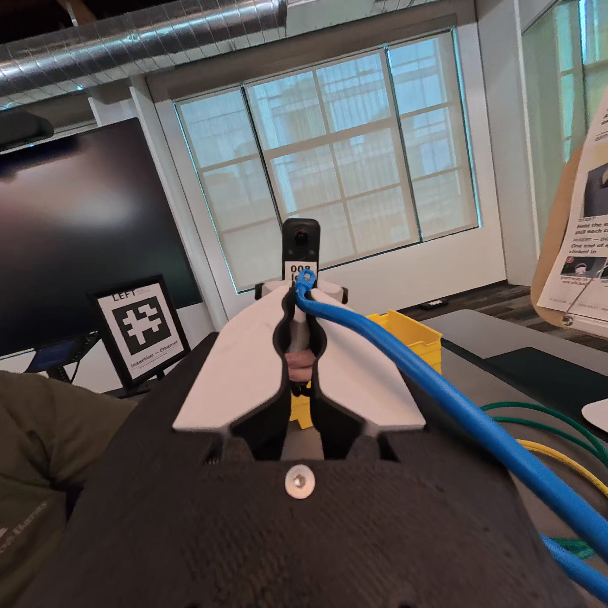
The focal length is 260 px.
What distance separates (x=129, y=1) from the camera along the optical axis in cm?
212.6

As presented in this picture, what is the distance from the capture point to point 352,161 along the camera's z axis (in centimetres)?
282.8

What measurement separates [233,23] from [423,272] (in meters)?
2.803

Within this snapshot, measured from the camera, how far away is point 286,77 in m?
2.638

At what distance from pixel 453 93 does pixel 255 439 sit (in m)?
3.920

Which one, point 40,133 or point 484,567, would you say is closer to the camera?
point 484,567

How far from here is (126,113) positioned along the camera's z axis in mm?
2326

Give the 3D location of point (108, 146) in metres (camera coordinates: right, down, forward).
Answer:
(-0.972, -0.781, 1.268)

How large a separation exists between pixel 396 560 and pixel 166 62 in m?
2.935

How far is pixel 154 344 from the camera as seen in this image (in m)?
0.855

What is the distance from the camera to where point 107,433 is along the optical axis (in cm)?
35.8

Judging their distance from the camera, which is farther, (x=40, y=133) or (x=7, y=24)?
(x=7, y=24)

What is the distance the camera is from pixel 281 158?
2775mm

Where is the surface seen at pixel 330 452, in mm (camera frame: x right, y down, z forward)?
(38, 214, 367)

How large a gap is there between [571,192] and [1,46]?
3.283 meters

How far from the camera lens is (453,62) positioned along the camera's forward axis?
2.714m

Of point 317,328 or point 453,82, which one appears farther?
point 453,82
